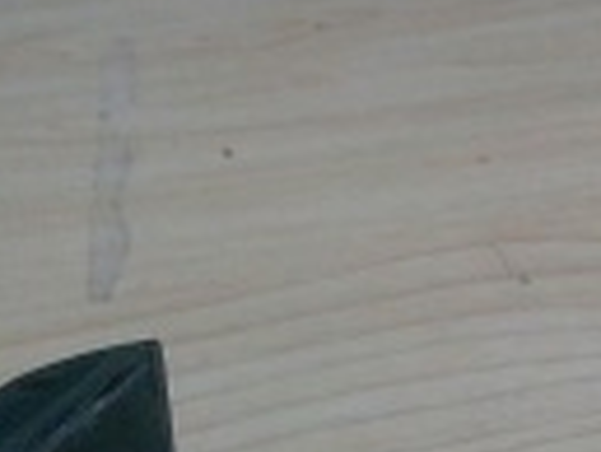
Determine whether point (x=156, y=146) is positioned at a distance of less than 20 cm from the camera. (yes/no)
No.
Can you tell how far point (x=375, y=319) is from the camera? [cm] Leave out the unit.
21.4
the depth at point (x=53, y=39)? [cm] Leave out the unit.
37.6
